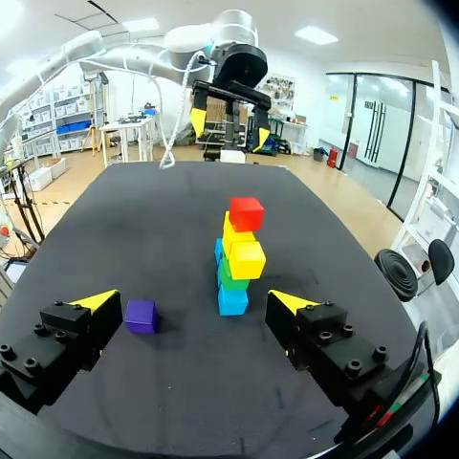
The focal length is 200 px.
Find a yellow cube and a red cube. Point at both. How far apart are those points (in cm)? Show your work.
Yellow cube: at (247, 258), depth ~ 19.3 cm
Red cube: at (247, 212), depth ~ 21.4 cm
Difference across the image ~ 4.6 cm
Depth difference = 21.4 - 19.3 = 2.1 cm
Distance = sqrt(difference across the image**2 + depth difference**2) = sqrt(4.6**2 + 2.1**2) = 5.1 cm
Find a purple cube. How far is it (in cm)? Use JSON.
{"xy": [141, 317], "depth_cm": 19.1}
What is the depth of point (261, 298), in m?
0.253
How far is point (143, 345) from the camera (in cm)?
19.0
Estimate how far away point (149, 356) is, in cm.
18.0
